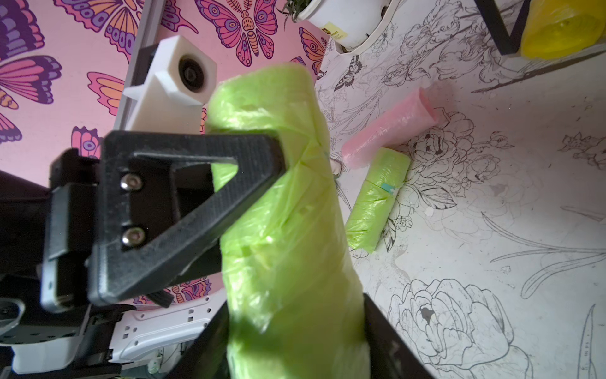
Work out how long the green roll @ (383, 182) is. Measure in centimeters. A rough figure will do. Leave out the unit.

14

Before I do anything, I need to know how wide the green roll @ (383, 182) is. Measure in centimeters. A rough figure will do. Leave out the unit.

5

